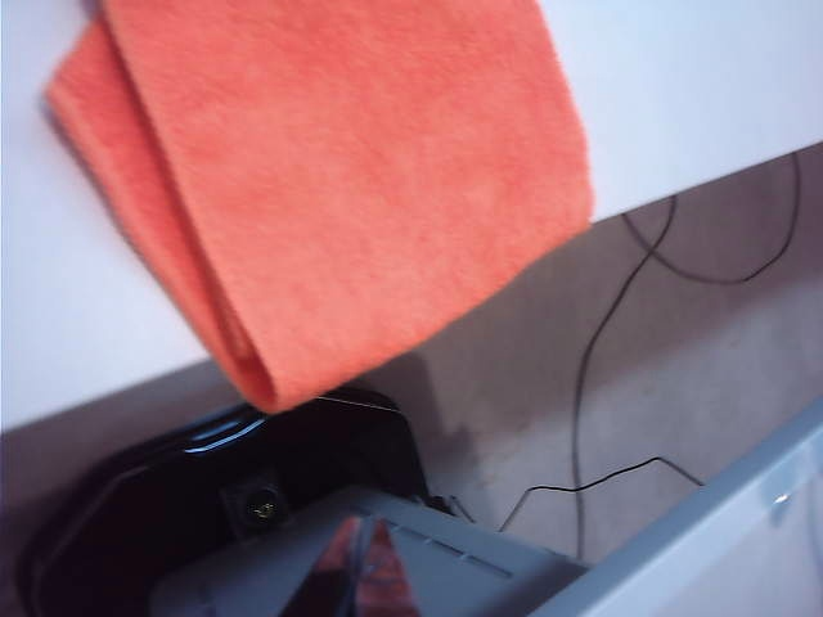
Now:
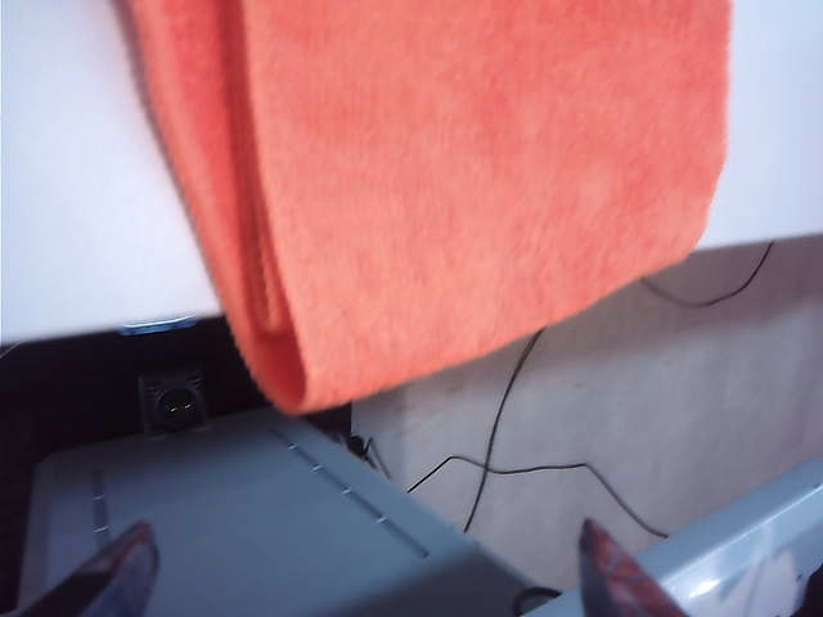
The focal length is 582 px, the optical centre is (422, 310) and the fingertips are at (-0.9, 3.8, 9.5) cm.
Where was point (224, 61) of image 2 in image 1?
[164, 188]
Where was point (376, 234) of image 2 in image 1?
[305, 270]
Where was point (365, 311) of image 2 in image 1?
[309, 325]
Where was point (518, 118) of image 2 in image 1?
[395, 162]
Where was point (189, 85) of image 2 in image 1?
[146, 209]
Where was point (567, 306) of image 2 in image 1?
[486, 286]
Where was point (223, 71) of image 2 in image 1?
[165, 194]
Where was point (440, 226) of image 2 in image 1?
[356, 253]
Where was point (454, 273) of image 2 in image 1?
[378, 283]
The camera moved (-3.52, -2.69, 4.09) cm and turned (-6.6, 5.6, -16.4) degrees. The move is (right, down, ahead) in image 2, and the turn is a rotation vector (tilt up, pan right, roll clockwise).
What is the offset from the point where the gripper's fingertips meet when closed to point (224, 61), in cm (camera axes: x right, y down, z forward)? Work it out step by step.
Same point in image 1: (164, 188)
Lens distortion: small
With the camera's turn undone = (164, 188) rotated by (6.6, -5.6, 16.4) degrees = (141, 25)
Disparity in x = 141 - 224 = -83 px
Pixels from centre = 141 - 422 = -281 px
Depth = (focal length * move right - pixels from centre * move ahead) / disparity = (582 * (-3.52) - (-281) * 4.09) / (-83) = (-2048.64 - (-1149.29)) / (-83) = -899.35 / (-83) = 10.8 cm
Right of the camera = (x - centre x) * depth / focal length = (224 - 422) * 10.8 / 582 = -3.7 cm
Down from the camera = (y - centre y) * depth / focal length = (61 - 310) * 10.8 / 582 = -4.6 cm
From the fingertips = (right, down, depth) - fingertips = (-3.7, -4.6, 10.8) - (-0.9, 3.8, 9.5) = (-2.8, -8.4, 1.3) cm
Between the fingers? no
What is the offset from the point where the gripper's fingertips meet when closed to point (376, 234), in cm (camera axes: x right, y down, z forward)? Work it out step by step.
Same point in image 1: (305, 270)
Lens distortion: small
With the camera's turn undone = (305, 270) rotated by (6.6, -5.6, 16.4) degrees = (269, 160)
Disparity in x = 269 - 376 = -107 px
Pixels from centre = 269 - 422 = -153 px
Depth = (focal length * move right - pixels from centre * move ahead) / disparity = (582 * (-3.52) - (-153) * 4.09) / (-107) = (-2048.64 - (-625.77)) / (-107) = -1422.87 / (-107) = 13.3 cm
Right of the camera = (x - centre x) * depth / focal length = (376 - 422) * 13.3 / 582 = -1.1 cm
Down from the camera = (y - centre y) * depth / focal length = (234 - 310) * 13.3 / 582 = -1.7 cm
From the fingertips = (right, down, depth) - fingertips = (-1.1, -1.7, 13.3) - (-0.9, 3.8, 9.5) = (-0.2, -5.5, 3.8) cm
Between the fingers? no
